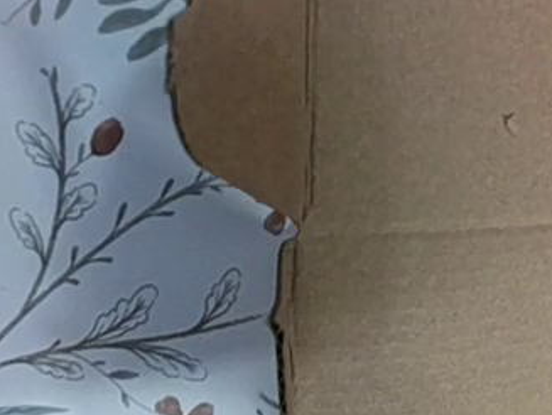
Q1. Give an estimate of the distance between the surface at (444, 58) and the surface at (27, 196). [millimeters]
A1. 92

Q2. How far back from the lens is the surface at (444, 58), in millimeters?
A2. 118

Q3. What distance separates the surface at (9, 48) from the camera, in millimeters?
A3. 103

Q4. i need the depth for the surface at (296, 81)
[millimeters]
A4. 113

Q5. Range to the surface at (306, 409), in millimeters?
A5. 127

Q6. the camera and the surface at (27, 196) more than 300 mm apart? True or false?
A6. false

